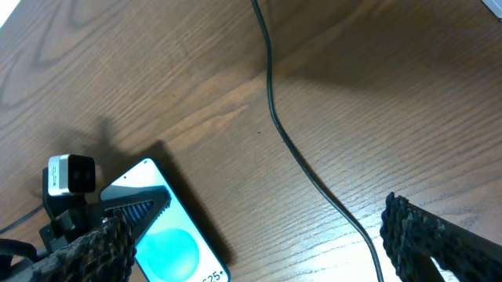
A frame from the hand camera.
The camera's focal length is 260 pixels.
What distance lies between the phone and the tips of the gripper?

22.0 centimetres

